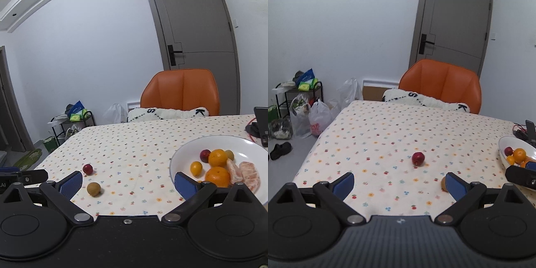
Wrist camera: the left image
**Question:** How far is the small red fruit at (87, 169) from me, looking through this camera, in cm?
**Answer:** Around 32.7 cm.

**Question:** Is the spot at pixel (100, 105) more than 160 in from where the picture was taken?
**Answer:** no

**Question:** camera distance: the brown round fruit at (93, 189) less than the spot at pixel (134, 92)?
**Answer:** yes

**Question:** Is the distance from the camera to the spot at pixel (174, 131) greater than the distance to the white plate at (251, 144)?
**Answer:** yes

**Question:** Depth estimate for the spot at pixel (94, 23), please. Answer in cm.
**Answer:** Maybe 145.6 cm.

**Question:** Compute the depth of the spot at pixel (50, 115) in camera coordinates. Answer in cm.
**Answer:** It's roughly 219.8 cm from the lens.

